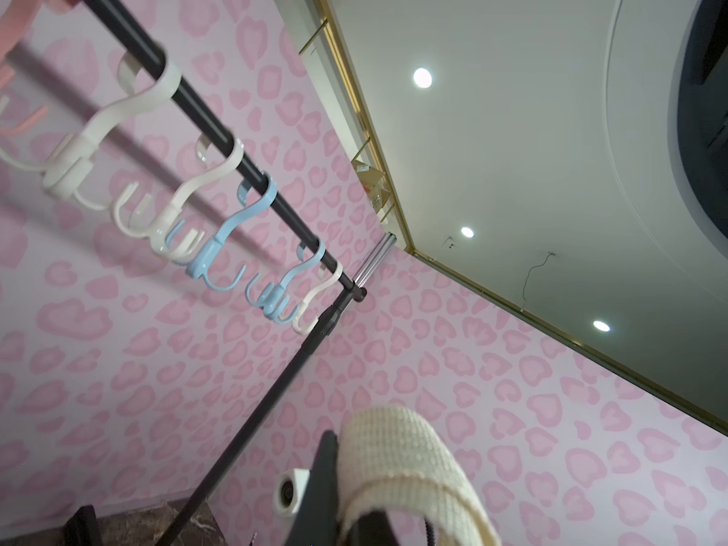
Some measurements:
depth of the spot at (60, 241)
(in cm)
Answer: 39.4 centimetres
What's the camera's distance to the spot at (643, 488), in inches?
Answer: 26.3 inches
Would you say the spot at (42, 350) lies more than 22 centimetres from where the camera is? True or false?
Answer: true
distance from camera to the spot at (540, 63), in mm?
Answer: 1417 millimetres
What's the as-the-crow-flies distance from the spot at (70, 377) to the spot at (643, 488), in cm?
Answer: 110.4 centimetres
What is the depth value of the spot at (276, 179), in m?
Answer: 0.625 metres
